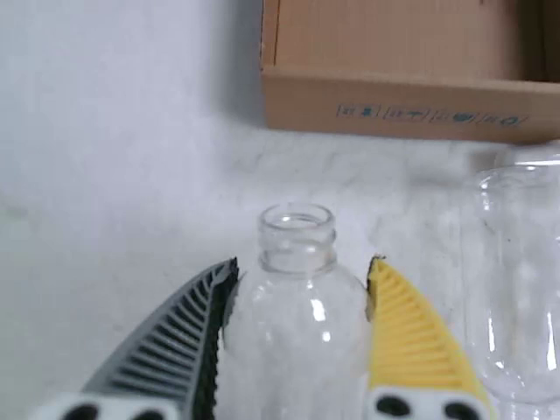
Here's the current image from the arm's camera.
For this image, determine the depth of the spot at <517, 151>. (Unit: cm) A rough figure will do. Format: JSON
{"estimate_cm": 22}
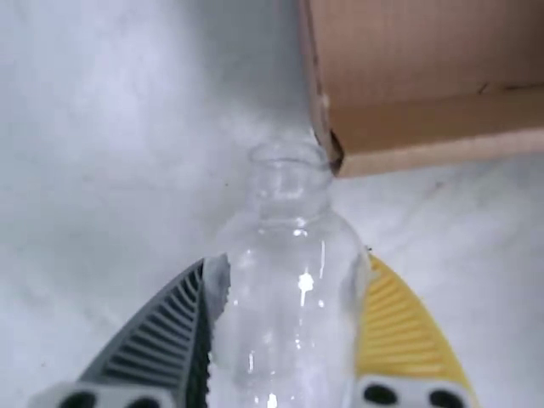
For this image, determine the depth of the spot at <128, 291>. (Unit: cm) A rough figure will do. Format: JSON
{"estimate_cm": 16}
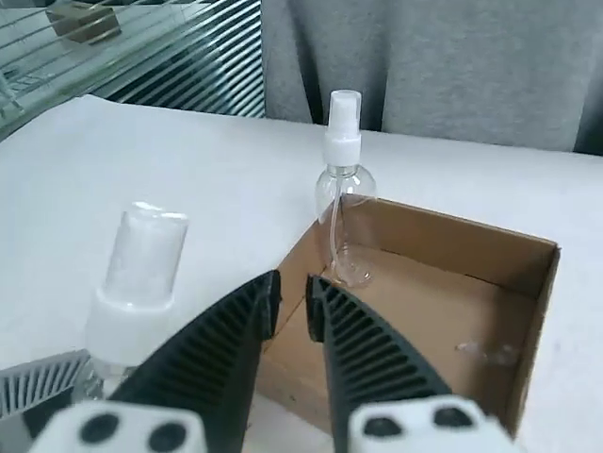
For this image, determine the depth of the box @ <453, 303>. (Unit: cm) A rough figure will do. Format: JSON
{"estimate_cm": 31}
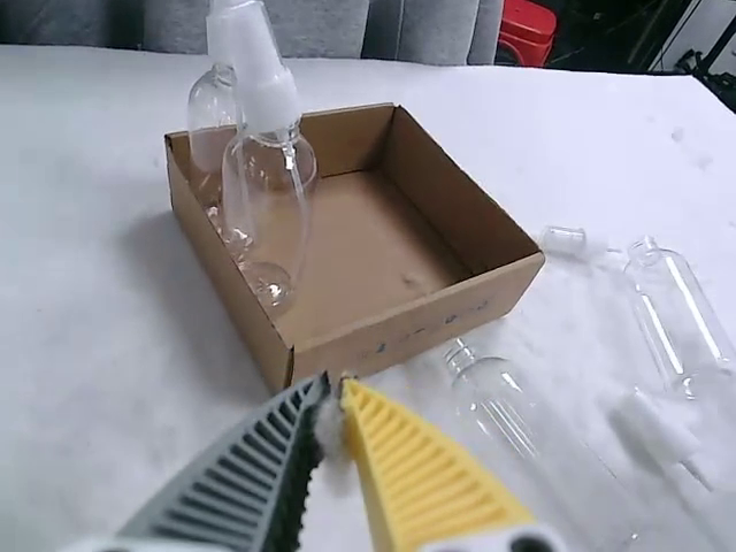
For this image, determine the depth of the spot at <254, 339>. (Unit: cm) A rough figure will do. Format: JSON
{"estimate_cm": 26}
